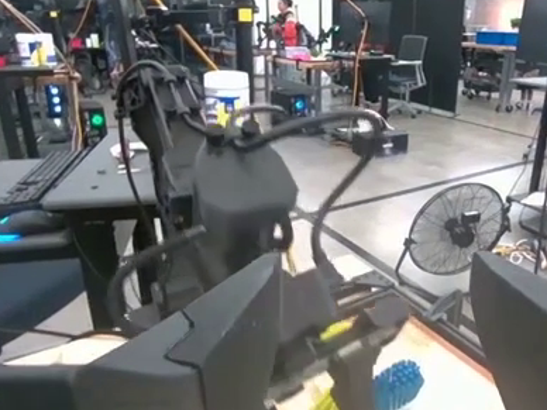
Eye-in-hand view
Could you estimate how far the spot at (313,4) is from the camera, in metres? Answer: 5.63
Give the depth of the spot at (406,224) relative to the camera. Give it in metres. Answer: 3.15
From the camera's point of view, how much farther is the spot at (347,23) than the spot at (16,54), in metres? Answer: 1.22
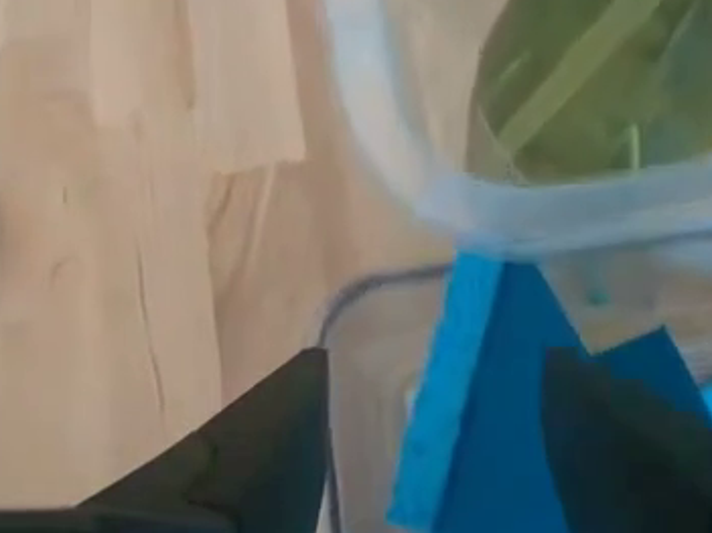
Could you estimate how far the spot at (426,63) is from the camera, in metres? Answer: 0.29
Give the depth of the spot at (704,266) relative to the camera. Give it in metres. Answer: 0.25
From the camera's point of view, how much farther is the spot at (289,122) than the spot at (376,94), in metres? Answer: 0.17
